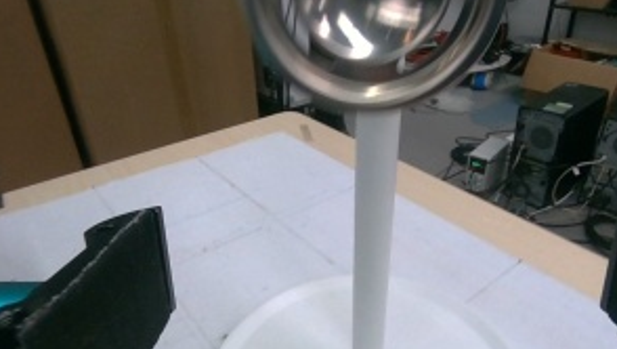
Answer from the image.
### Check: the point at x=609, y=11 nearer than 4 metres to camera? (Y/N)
Y

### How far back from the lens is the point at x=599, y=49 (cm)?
232.3 centimetres

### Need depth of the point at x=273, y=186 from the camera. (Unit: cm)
53.5 centimetres

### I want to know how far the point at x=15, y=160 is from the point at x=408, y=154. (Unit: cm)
156.2 centimetres

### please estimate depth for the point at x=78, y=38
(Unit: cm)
168.7 centimetres

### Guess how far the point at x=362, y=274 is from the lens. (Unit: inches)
9.1 inches

